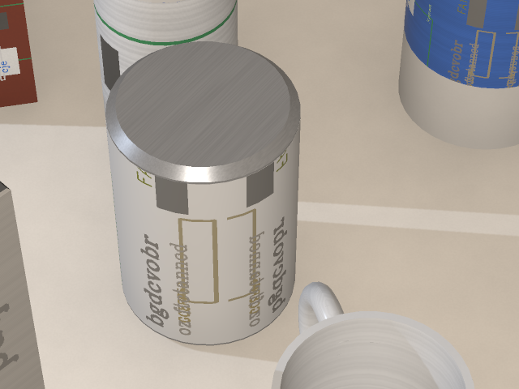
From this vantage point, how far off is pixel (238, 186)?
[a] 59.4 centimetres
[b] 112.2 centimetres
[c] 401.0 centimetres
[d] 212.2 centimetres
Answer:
[a] 59.4 centimetres
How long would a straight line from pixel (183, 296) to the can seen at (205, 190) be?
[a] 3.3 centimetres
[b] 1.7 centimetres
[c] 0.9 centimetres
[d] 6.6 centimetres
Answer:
[d] 6.6 centimetres
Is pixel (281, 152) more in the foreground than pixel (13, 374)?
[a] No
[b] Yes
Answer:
[a] No
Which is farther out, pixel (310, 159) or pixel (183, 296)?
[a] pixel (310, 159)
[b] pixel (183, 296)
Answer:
[a] pixel (310, 159)
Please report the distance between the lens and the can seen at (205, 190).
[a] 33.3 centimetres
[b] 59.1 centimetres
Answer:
[b] 59.1 centimetres
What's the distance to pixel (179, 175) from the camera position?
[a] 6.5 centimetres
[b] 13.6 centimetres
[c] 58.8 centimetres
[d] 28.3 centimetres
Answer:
[c] 58.8 centimetres
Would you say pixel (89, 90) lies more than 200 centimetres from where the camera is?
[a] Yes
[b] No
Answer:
[b] No
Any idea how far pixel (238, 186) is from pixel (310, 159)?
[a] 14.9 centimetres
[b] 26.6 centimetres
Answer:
[a] 14.9 centimetres
